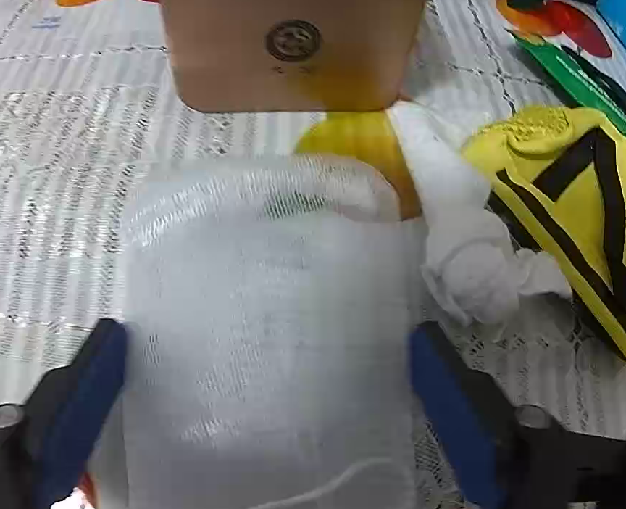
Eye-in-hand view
**Question:** How much more distant than point (577, 438) is point (520, 245)?
A: 0.03 m
B: 0.10 m
C: 0.06 m
**Answer:** C

**Question:** quick q: point (456, 112) under 0.1 m from the cam?
A: Yes
B: No
**Answer:** B

**Question:** Guess how far point (554, 115) is from the lens.
A: 0.03 m
B: 0.05 m
C: 0.08 m
D: 0.14 m
**Answer:** D

**Question:** depth check: point (82, 417) vs point (273, 379), which is farther
A: point (82, 417)
B: point (273, 379)
**Answer:** B

**Question:** depth from camera for point (519, 193)
A: 0.22 m
B: 0.13 m
C: 0.08 m
**Answer:** B

